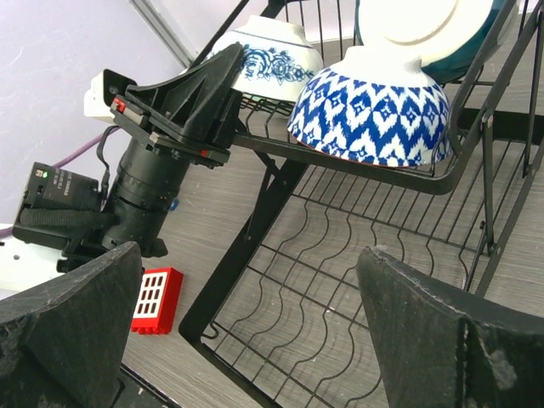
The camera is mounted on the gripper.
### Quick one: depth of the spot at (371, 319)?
Roughly 5.2 inches.

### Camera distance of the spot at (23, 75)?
It's roughly 28.2 inches from the lens.

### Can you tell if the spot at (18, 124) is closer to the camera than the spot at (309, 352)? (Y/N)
N.

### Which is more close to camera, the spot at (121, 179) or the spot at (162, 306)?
the spot at (121, 179)

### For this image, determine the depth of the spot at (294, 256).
Around 20.2 inches.

